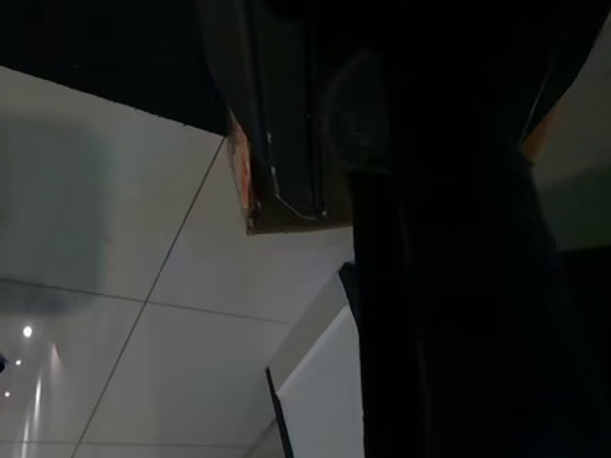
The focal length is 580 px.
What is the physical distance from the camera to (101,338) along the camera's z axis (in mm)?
1006

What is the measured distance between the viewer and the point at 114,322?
0.991 m

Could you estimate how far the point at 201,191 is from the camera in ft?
2.883

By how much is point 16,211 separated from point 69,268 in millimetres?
119

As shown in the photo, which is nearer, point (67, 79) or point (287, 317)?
point (67, 79)

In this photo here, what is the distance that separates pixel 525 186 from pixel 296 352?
3.485ft

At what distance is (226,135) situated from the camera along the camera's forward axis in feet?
2.725

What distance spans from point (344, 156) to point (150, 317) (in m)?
0.990

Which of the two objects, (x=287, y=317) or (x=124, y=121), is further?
(x=287, y=317)

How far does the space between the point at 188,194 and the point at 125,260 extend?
0.156 meters

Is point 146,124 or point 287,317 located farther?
point 287,317

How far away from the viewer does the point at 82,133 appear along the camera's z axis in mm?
785

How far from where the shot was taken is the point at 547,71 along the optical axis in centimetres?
7.0

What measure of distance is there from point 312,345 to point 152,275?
31.4 centimetres

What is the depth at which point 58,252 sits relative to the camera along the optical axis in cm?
87.9

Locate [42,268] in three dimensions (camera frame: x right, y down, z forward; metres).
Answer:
(-0.400, 0.061, 0.890)

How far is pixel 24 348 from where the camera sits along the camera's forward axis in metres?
0.974

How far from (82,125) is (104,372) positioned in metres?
0.497

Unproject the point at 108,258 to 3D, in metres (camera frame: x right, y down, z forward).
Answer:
(-0.306, 0.046, 0.909)

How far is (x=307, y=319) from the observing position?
108.7 centimetres

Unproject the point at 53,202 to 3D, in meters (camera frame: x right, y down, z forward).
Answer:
(-0.357, -0.036, 0.834)
